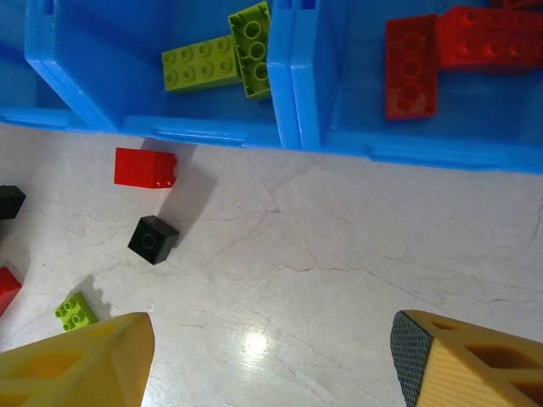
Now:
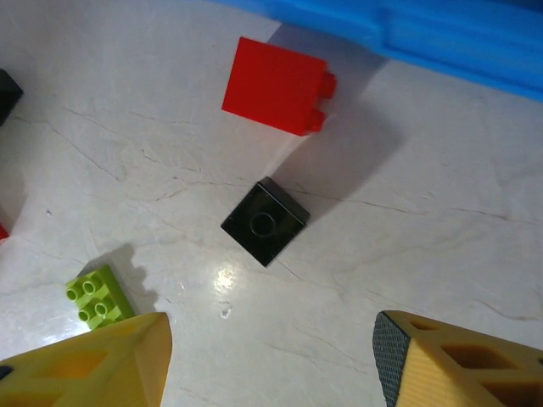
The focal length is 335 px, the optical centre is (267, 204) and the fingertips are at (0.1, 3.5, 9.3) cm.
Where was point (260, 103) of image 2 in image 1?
[130, 177]
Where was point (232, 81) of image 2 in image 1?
[117, 168]
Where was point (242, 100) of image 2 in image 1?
[123, 177]
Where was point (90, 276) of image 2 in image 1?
[68, 299]
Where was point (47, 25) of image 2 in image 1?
[36, 157]
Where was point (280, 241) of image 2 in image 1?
[158, 248]
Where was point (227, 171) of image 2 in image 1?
[135, 217]
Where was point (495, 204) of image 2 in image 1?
[270, 205]
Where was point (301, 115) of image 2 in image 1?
[148, 179]
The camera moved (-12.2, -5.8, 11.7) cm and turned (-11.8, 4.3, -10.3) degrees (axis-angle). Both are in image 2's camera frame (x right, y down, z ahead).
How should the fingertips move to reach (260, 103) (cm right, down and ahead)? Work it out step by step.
Match in image 1: (130, 177)
Lens distortion: small
Corrected for the turn = (130, 177) rotated by (11.8, -4.3, 10.3) degrees = (106, 74)
Disparity in x = 106 - 260 = -154 px
Pixels from centre = 106 - 267 = -161 px
Depth = (focal length · move right - pixels from centre · move ahead) / disparity = (335 · (-12.2) - (-161) · 11.7) / (-154) = (-4087 - (-1883.7)) / (-154) = -2203.3 / (-154) = 14.3 cm
Right of the camera = (x - centre x) · depth / focal length = (260 - 267) · 14.3 / 335 = -0.3 cm
Down from the camera = (y - centre y) · depth / focal length = (103 - 204) · 14.3 / 335 = -4.3 cm
From the fingertips = (right, down, depth) - fingertips = (-0.3, -4.3, 14.3) - (0.1, 3.5, 9.3) = (-0.4, -7.8, 5.0) cm
Between the fingers? no
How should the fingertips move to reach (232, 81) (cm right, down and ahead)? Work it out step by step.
Match in image 1: (117, 168)
Lens distortion: small
Corrected for the turn = (117, 168) rotated by (11.8, -4.3, 10.3) degrees = (93, 61)
Disparity in x = 93 - 232 = -139 px
Pixels from centre = 93 - 267 = -174 px
Depth = (focal length · move right - pixels from centre · move ahead) / disparity = (335 · (-12.2) - (-174) · 11.7) / (-139) = (-4087 - (-2035.8)) / (-139) = -2051.2 / (-139) = 14.8 cm
Right of the camera = (x - centre x) · depth / focal length = (232 - 267) · 14.8 / 335 = -1.5 cm
Down from the camera = (y - centre y) · depth / focal length = (81 - 204) · 14.8 / 335 = -5.4 cm
From the fingertips = (right, down, depth) - fingertips = (-1.5, -5.4, 14.8) - (0.1, 3.5, 9.3) = (-1.6, -8.9, 5.5) cm
Between the fingers? no
